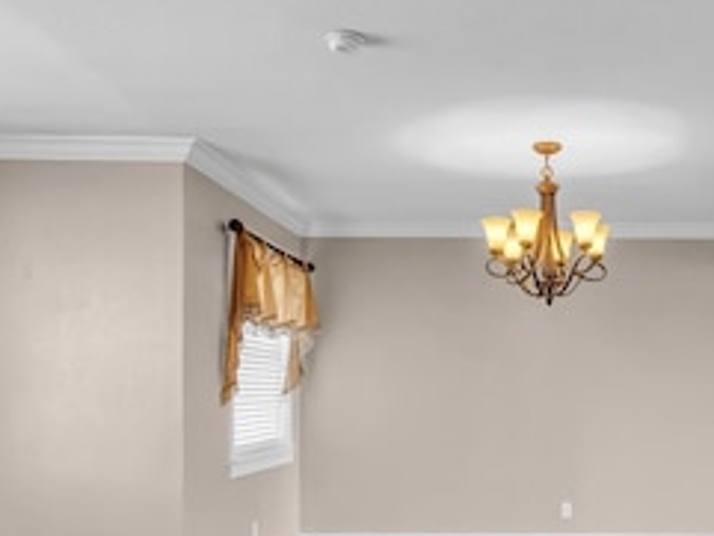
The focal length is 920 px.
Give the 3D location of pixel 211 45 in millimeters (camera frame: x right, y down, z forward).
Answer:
(-513, -829, 3918)

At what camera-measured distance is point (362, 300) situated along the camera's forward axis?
24.5 ft

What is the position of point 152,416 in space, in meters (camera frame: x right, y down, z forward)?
(-1.05, 0.82, 5.19)

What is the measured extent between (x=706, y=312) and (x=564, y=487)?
1.79 metres

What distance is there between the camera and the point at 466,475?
7.11 m

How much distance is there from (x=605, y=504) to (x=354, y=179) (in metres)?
3.16

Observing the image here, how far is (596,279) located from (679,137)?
7.85 feet

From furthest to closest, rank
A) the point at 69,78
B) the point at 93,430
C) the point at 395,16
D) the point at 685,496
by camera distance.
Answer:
the point at 685,496, the point at 93,430, the point at 69,78, the point at 395,16

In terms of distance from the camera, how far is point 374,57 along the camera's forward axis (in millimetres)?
3885

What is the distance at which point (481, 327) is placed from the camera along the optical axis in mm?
7232

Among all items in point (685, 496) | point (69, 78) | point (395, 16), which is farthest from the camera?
point (685, 496)

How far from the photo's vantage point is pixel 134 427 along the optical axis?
17.1ft

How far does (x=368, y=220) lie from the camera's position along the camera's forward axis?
7.40 m

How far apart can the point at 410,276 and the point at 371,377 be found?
853 mm

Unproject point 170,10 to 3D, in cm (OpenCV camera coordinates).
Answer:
(-61, -87, 360)

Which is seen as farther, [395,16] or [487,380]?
[487,380]

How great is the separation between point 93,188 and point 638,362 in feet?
13.2

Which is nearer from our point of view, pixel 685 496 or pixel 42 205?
pixel 42 205

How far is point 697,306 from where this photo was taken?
693 centimetres

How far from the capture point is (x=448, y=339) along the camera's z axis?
7273mm

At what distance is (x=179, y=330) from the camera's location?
5225mm

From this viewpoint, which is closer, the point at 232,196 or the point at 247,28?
the point at 247,28
